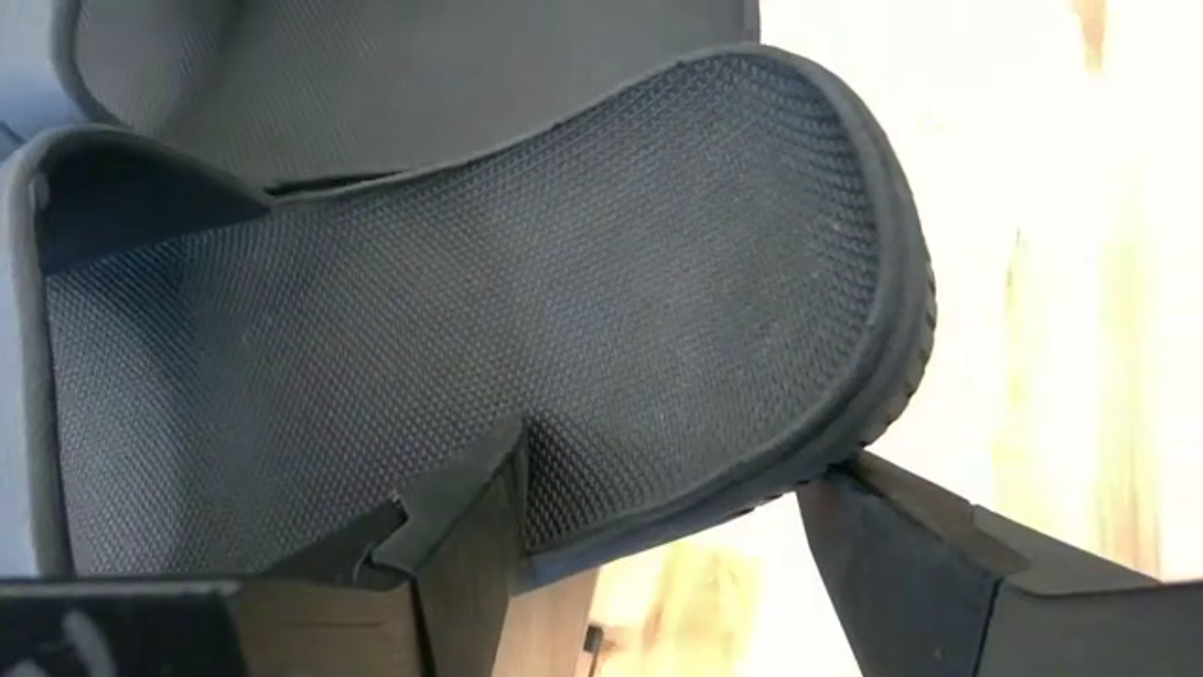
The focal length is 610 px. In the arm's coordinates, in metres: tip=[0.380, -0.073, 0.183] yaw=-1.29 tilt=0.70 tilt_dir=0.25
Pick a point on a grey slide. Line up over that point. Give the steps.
Grey slide: at (641, 283)
Going straight down, the gripper lands at: (663, 450)
Gap right in the picture ≈ -0.004 m
Gap up in the picture ≈ 0.027 m
Picture right, in the arm's axes = (cos(yaw), sin(yaw)) = (cos(-1.29), sin(-1.29)) = (0.277, -0.961)
Picture up, in the arm's axes = (-sin(yaw), cos(yaw)) = (0.961, 0.277)
Move = gap right × picture right + gap up × picture up = -0.004 × (0.277, -0.961) + 0.027 × (0.961, 0.277) = (0.025, 0.011) m
Goal = tip + move = (0.380, -0.073) + (0.025, 0.011) = (0.405, -0.062) m
Length of the move = √(0.025² + 0.011²) = 0.027 m
Already lined up (within 0.02 m)? 0.027 ≥ 0.02, so no
